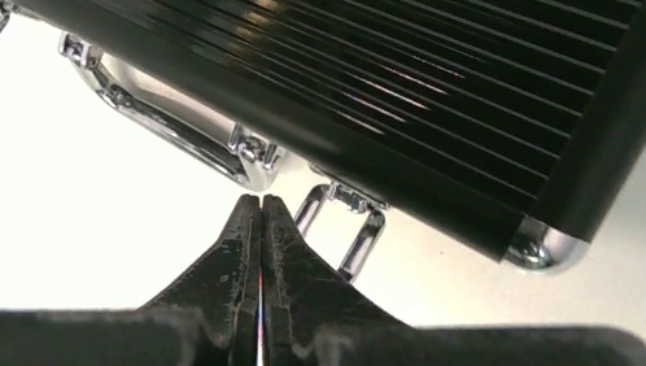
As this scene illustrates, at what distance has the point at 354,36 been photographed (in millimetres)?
142

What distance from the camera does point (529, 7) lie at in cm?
12.9

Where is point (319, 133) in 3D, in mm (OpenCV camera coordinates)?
(-1, -13, 148)

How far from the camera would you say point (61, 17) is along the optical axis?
0.601 feet

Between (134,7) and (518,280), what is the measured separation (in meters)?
0.154

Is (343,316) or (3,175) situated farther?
(3,175)

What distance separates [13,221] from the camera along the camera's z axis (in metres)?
0.287

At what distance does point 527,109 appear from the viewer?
13.0cm

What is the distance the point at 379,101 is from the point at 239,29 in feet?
0.153

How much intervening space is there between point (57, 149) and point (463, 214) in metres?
0.217

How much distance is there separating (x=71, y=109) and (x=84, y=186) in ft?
0.128

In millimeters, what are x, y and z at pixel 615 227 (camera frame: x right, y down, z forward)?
(90, 13, 183)

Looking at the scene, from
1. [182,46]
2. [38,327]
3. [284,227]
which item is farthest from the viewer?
[182,46]

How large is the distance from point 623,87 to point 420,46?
0.144 feet

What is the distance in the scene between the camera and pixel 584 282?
18.7cm

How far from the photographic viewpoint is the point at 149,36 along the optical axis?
0.552ft

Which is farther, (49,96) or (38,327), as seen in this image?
(49,96)

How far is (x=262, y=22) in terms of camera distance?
15.2 cm

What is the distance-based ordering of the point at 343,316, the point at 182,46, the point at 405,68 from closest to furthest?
1. the point at 343,316
2. the point at 405,68
3. the point at 182,46

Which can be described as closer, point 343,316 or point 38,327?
point 38,327

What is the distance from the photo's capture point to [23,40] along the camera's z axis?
27.7 centimetres

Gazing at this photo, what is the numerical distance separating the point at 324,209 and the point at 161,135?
0.259ft

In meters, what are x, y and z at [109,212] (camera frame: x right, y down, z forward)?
(-0.102, 0.014, 0.261)
